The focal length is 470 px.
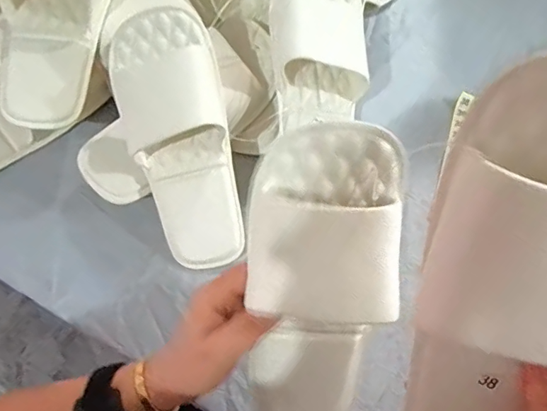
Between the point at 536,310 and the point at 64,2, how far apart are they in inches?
20.87

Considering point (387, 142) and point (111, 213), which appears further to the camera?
point (111, 213)

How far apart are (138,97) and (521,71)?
359 millimetres

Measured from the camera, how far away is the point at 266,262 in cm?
28.6

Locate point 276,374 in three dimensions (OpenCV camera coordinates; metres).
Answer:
(0.003, 0.125, 0.334)

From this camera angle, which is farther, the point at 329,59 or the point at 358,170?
the point at 329,59

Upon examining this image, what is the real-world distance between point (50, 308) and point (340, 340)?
31.7cm

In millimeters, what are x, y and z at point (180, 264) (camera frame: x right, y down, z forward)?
(-95, 63, 489)

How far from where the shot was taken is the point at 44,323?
1.173m

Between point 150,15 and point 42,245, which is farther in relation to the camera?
point 42,245

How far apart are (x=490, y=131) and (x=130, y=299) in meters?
0.396

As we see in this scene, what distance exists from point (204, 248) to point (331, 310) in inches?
9.33

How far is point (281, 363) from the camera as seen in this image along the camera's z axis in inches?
13.06

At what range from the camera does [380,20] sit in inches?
23.06

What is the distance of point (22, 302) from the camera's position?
1.153 metres

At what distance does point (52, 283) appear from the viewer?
0.489 metres

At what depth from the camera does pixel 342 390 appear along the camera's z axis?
0.336 m

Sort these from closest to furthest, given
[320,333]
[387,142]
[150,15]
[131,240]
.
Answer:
[387,142] < [320,333] < [150,15] < [131,240]

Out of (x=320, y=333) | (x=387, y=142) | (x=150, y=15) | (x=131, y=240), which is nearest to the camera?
(x=387, y=142)

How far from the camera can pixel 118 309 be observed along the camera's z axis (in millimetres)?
482

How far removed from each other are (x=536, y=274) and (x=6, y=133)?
1.785 ft

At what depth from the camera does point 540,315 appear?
17.4 centimetres

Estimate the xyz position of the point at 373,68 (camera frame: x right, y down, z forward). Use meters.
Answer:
(0.120, -0.156, 0.571)
